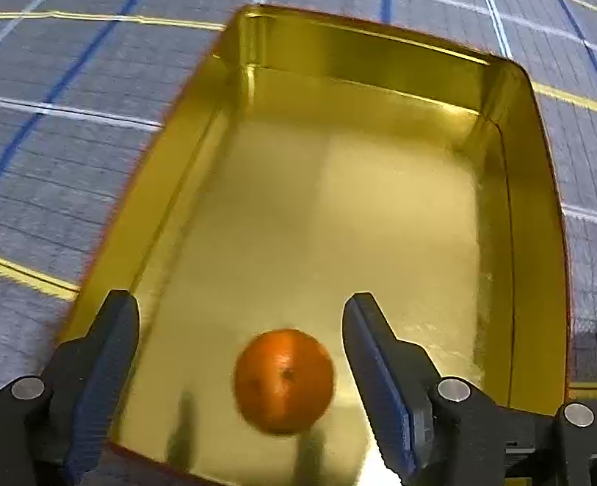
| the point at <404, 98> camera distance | 270 mm. |
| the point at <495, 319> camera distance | 201 mm. |
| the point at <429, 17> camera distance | 331 mm. |
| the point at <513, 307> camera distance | 203 mm. |
